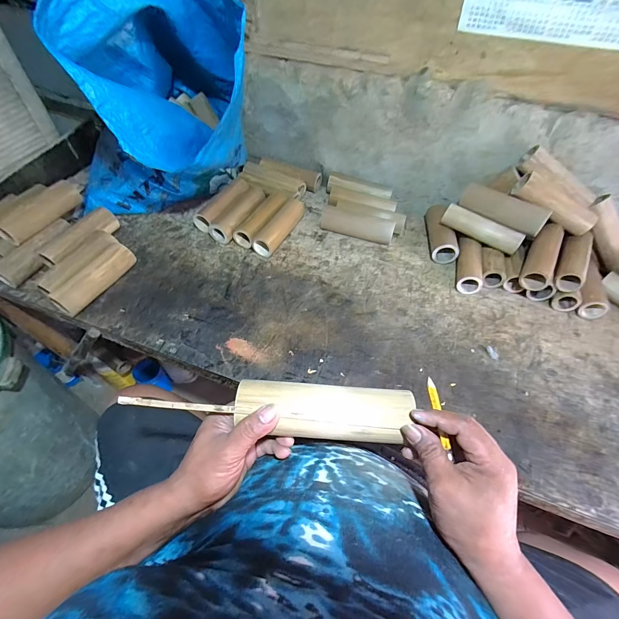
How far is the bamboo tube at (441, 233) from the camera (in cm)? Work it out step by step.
Edge pixels: (435, 205), (446, 264)
Physical span ≈ 15.2 cm
Span in the image = sqrt((446 - 435)^2 + (264 - 205)^2) = 60 px
Focal length ≈ 320 px
Distance from the camera = focal length * physical span / span in the image = 320 * 15.2 / 60 = 81.1 cm
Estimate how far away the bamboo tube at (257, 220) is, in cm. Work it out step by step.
Edge pixels: (280, 193), (239, 245)
Physical span ≈ 16.3 cm
Span in the image = sqrt((280 - 239)^2 + (245 - 193)^2) = 66 px
Distance from the camera = focal length * physical span / span in the image = 320 * 16.3 / 66 = 79.0 cm
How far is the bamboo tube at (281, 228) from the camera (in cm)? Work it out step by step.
Edge pixels: (300, 200), (256, 253)
Physical span ≈ 17.1 cm
Span in the image = sqrt((300 - 256)^2 + (253 - 200)^2) = 69 px
Distance from the camera = focal length * physical span / span in the image = 320 * 17.1 / 69 = 79.3 cm
